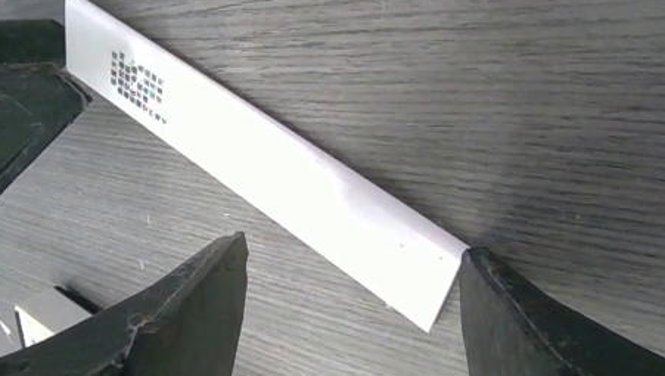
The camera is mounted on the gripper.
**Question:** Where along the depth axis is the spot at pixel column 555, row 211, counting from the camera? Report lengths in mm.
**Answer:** Roughly 133 mm from the viewpoint.

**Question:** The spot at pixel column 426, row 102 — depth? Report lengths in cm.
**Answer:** Approximately 14.4 cm.

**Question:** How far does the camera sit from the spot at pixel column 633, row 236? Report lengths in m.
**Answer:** The depth is 0.125 m.

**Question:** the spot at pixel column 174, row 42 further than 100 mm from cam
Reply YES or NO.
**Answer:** YES

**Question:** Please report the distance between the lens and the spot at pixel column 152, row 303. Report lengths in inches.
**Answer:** 4.1 in, roughly.

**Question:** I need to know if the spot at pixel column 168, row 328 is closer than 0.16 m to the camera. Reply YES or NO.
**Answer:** YES

